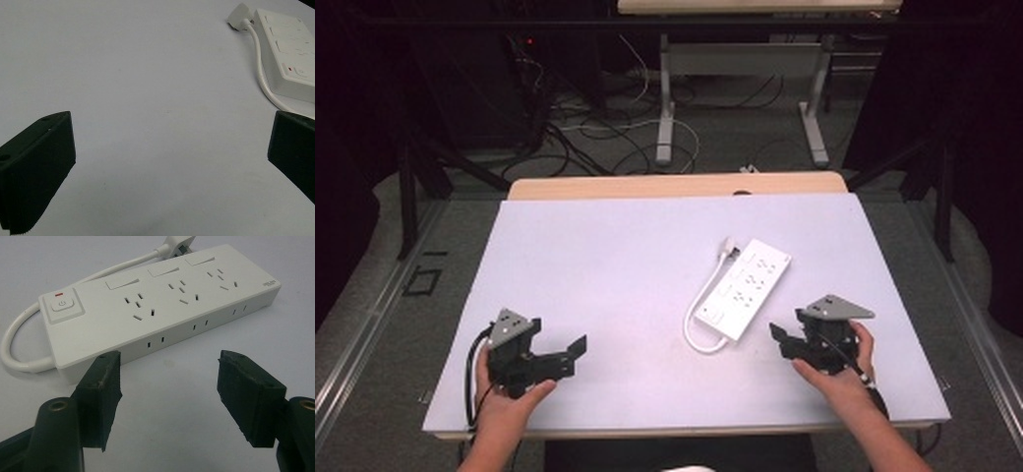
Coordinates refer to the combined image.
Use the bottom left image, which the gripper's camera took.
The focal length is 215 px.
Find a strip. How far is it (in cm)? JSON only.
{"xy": [163, 310], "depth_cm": 17.9}
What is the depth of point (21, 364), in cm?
16.4
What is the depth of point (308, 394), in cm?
16.3
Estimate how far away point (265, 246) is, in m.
0.290
